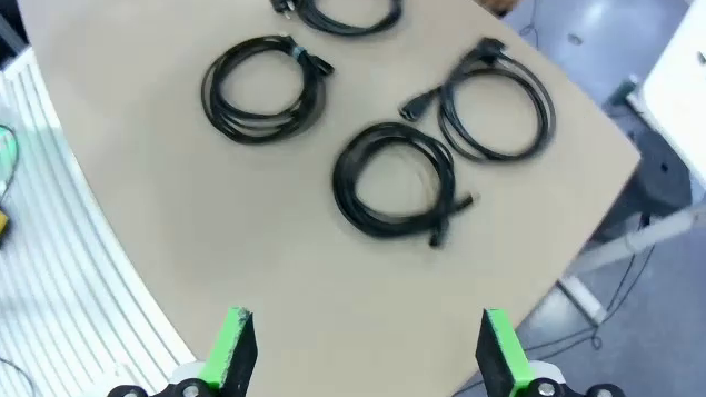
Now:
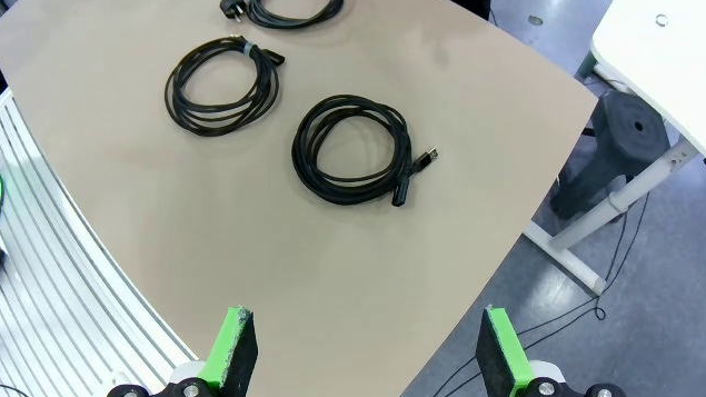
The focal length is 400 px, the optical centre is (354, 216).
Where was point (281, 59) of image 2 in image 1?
[330, 69]
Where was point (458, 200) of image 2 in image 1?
[494, 248]
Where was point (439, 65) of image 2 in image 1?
[492, 98]
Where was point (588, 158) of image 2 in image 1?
hidden
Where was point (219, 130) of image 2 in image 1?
[257, 139]
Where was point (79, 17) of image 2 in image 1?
out of view
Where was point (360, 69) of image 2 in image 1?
[411, 92]
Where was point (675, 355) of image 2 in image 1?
[661, 394]
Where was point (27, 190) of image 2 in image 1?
[43, 160]
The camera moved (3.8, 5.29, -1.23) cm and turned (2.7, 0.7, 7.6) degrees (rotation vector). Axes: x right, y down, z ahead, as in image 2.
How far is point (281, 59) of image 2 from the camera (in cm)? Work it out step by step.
In image 1: (330, 69)
Lens distortion: too large to triangulate
Depth by eye ≈ 50.1 cm
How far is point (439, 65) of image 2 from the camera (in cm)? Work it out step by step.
In image 1: (492, 98)
Lens distortion: too large to triangulate
Depth by eye ≈ 50.6 cm
